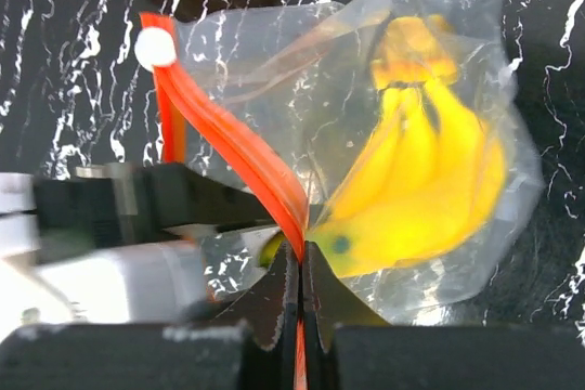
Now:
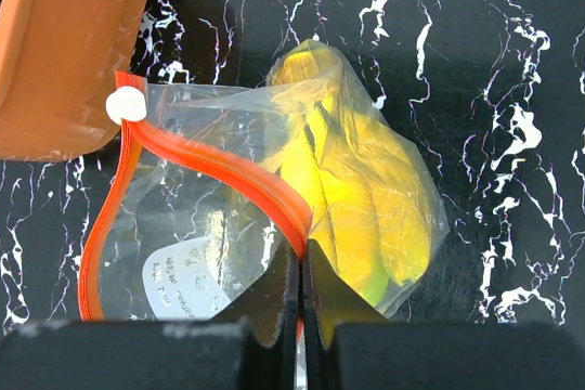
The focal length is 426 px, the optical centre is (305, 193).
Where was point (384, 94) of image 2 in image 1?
[521, 56]
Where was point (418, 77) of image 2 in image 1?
[562, 44]
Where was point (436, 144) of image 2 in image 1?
[563, 114]
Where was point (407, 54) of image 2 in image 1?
[556, 20]
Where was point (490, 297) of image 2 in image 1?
[584, 274]
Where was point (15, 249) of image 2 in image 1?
[157, 140]
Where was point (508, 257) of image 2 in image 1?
out of view
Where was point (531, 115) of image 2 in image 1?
out of view
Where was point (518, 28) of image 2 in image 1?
out of view
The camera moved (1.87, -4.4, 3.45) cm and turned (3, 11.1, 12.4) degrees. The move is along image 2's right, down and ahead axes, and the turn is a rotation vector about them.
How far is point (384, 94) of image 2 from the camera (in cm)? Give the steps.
Same point in image 1: (521, 56)
Lens distortion: small
With the camera's turn undone = (521, 56) rotated by (-3, -11.1, -12.4) degrees = (395, 57)
Disparity in y = 57 - 94 = -37 px
Pixels from centre = 57 - 193 = -136 px
Depth = (focal length · move down - pixels from centre · move ahead) / disparity = (426 · (-4.4) - (-136) · 3.45) / (-37) = (-1874.4 - (-469.2)) / (-37) = -1405.2 / (-37) = 38.0 cm
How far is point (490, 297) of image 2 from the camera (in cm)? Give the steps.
Same point in image 1: (584, 274)
Lens distortion: small
With the camera's turn undone = (584, 274) rotated by (-3, -11.1, -12.4) degrees = (492, 240)
Disparity in y = 240 - 297 = -57 px
Pixels from centre = 240 - 193 = 47 px
Depth = (focal length · move down - pixels from centre · move ahead) / disparity = (426 · (-4.4) - 47 · 3.45) / (-57) = (-1874.4 - 162.15) / (-57) = -2036.55 / (-57) = 35.7 cm
